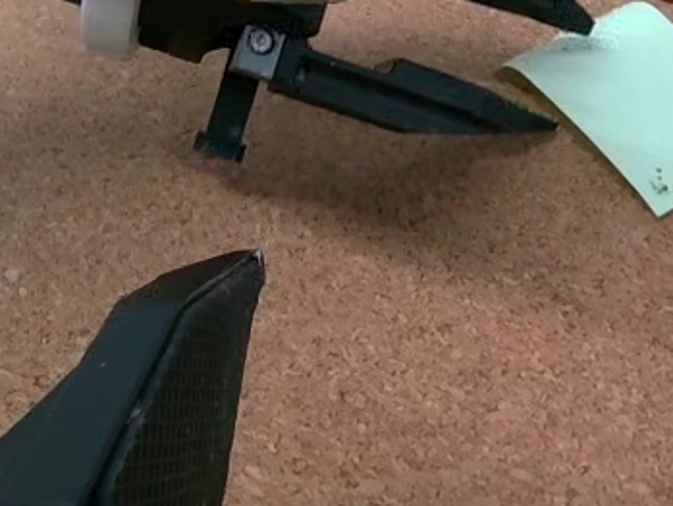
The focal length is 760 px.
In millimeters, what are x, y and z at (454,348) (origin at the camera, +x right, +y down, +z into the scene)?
(26, 21, 169)

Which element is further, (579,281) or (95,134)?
(95,134)

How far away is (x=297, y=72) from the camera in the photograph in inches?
6.91

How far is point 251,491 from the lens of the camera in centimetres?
16.0

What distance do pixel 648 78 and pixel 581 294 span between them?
0.078 m

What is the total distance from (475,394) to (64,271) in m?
0.109

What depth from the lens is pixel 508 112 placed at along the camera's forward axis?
0.633 ft

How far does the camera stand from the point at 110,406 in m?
0.067

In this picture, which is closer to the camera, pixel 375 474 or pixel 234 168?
pixel 375 474

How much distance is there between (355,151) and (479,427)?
3.38 inches

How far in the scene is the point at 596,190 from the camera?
189 mm

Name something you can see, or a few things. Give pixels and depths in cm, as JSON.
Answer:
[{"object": "note", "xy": [670, 109], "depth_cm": 19.9}]

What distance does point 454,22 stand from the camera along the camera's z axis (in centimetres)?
23.7

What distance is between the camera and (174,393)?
7.4cm

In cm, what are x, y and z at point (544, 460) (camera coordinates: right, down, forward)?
(4.2, 4.2, 15.1)

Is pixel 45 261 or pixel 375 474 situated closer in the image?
pixel 375 474

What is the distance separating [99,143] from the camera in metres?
0.227

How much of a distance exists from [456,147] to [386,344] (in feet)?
0.206
